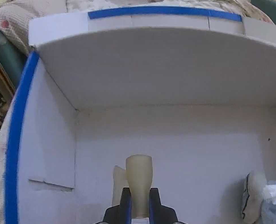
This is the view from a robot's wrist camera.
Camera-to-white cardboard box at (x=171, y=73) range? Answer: 17.9 cm
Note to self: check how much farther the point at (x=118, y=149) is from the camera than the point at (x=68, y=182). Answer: 3.6 cm
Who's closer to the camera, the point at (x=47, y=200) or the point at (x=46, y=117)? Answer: the point at (x=47, y=200)
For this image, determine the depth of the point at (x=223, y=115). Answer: 22.6 cm
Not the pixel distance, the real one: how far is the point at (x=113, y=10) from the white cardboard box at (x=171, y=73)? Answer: 24.6 cm
